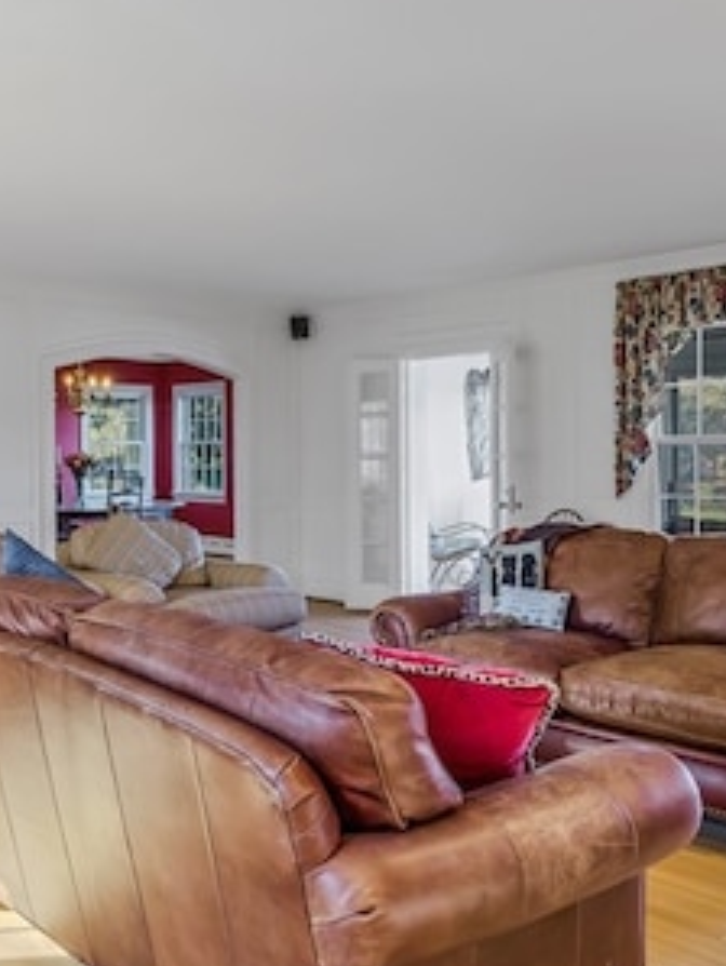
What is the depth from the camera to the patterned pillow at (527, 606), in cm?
449.2
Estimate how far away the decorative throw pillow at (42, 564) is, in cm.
417.2
